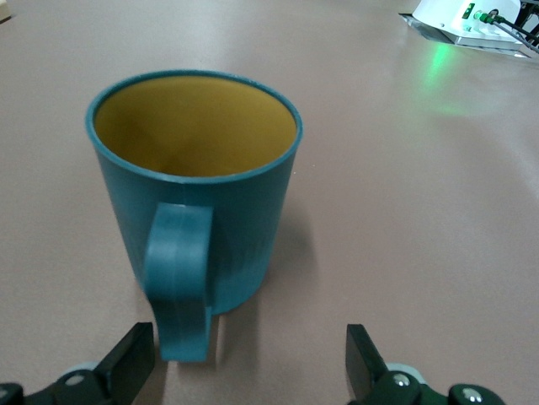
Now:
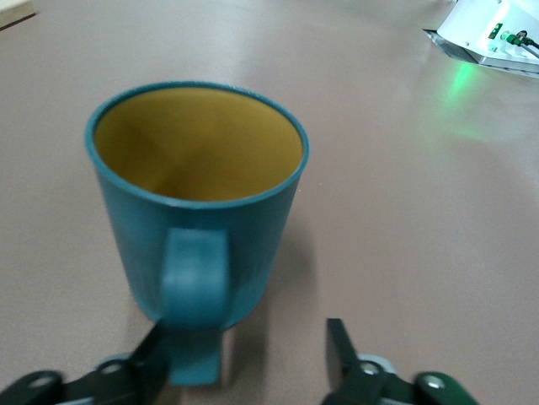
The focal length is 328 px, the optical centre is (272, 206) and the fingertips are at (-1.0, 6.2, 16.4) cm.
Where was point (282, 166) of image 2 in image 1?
[276, 146]
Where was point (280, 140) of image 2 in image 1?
[273, 121]
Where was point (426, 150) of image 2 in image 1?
[411, 128]
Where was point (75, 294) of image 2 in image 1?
[89, 283]
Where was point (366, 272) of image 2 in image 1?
[363, 253]
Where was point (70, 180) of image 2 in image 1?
[70, 177]
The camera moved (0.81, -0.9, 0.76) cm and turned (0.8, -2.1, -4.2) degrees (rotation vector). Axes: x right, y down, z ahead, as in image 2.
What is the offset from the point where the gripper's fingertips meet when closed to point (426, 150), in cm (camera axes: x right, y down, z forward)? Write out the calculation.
Match in image 1: (411, 128)
Lens distortion: small
Without the rotation = (411, 128) rotated by (-0.8, 2.1, 4.2) degrees = (430, 143)
Disparity in y = 143 - 150 = -7 px, too small to triangulate
Depth ≈ 33.5 cm
Right of the camera ≈ 15.9 cm
Down from the camera ≈ -5.7 cm
From the fingertips = (right, down, depth) - fingertips = (15.9, -5.7, 33.5) - (-1.0, 6.2, 16.4) = (16.9, -11.9, 17.1) cm
Would the fingertips close on that exact spot? no
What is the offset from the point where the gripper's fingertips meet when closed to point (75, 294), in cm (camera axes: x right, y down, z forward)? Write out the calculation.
Match in image 1: (89, 283)
Lens distortion: small
Without the rotation = (89, 283) rotated by (-0.8, 2.1, 4.2) degrees = (99, 273)
Disparity in x = 99 - 75 = 24 px
Pixels from centre = 99 - 272 = -173 px
Depth = (focal length * move right - pixels from centre * move ahead) / disparity = (328 * 0.81 - (-173) * 0.76) / 24 = (265.68 - (-131.48)) / 24 = 397.16 / 24 = 16.5 cm
Right of the camera = (x - centre x) * depth / focal length = (75 - 272) * 16.5 / 328 = -9.9 cm
Down from the camera = (y - centre y) * depth / focal length = (294 - 206) * 16.5 / 328 = 4.4 cm
From the fingertips = (right, down, depth) - fingertips = (-9.9, 4.4, 16.5) - (-1.0, 6.2, 16.4) = (-8.9, -1.8, 0.1) cm
Would the fingertips close on that exact spot? no
